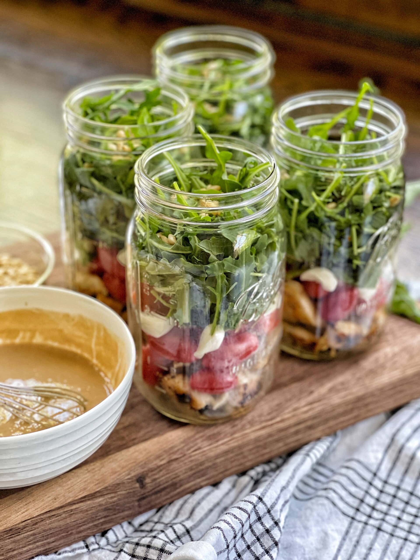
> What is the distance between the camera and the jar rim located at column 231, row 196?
62.7cm
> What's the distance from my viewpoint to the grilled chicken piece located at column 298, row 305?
72.6cm
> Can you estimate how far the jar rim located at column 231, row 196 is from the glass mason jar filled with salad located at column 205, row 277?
4.8cm
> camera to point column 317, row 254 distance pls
70.1cm
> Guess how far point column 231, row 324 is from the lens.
64.7cm
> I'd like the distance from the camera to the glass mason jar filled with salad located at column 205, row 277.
62.9cm
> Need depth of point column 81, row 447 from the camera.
63.2cm
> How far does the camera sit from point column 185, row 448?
68.6cm
